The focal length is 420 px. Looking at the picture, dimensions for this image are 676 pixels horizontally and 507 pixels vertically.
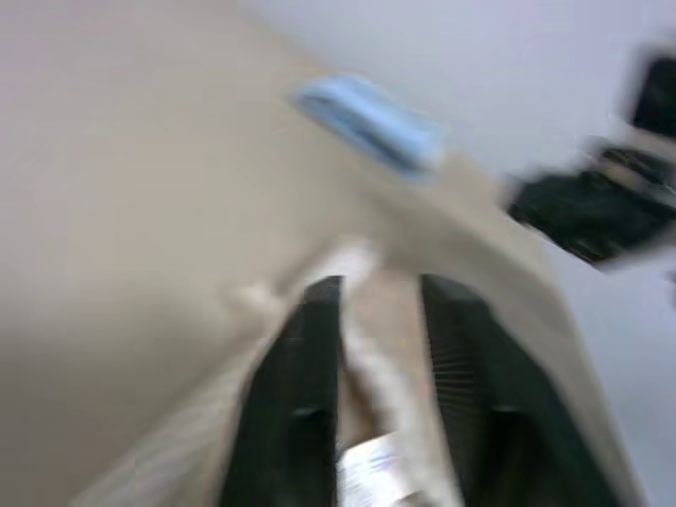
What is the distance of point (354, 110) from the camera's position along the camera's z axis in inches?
18.81

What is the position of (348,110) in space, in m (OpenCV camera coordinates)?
(0.010, -0.170, 0.480)

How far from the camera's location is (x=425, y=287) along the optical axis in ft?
0.30

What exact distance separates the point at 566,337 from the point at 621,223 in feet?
0.71

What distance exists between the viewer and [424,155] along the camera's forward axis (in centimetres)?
47.5

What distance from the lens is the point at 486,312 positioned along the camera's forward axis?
0.08 metres

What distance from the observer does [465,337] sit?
0.07 m

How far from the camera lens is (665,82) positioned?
0.715 feet

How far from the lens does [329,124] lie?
19.54 inches

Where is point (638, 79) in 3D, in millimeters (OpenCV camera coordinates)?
(168, -100, 229)

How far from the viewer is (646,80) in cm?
22.4

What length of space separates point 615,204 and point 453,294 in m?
0.20

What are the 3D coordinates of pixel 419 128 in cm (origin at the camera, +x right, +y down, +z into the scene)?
(9.6, -15.3, 49.2)

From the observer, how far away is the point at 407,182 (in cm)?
49.0

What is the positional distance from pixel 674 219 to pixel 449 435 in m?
0.23
